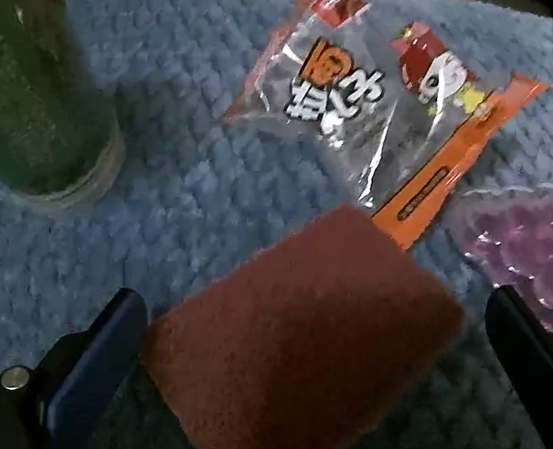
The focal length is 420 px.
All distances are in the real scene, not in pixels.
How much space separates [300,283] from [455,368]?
56mm

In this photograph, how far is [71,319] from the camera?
0.128m

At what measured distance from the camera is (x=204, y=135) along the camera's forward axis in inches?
6.79

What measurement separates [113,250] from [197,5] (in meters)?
0.163

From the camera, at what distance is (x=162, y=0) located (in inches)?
9.08

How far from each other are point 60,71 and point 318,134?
0.093 meters

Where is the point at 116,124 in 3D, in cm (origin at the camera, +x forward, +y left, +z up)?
(16.8, 7.0, 4.2)

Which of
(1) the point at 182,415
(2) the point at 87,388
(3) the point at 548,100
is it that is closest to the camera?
(2) the point at 87,388

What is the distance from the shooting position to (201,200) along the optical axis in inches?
6.10

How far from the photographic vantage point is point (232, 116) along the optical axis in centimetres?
17.7

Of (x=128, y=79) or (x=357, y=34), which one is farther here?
(x=128, y=79)

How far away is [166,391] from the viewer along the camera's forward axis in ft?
0.354

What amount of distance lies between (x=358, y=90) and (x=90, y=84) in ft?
0.333

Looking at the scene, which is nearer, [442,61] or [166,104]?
[442,61]

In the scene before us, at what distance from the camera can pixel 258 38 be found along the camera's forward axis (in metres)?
0.204

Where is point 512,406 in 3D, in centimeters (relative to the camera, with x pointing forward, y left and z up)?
(10.7, -7.1, -6.0)

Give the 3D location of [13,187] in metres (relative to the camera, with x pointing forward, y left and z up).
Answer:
(0.143, 0.106, 0.012)

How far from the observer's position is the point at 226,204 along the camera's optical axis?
153 millimetres

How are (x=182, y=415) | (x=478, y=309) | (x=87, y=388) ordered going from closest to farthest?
1. (x=87, y=388)
2. (x=182, y=415)
3. (x=478, y=309)

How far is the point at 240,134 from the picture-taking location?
17.2 cm

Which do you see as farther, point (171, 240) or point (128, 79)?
point (128, 79)

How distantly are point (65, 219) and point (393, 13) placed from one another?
0.202 meters
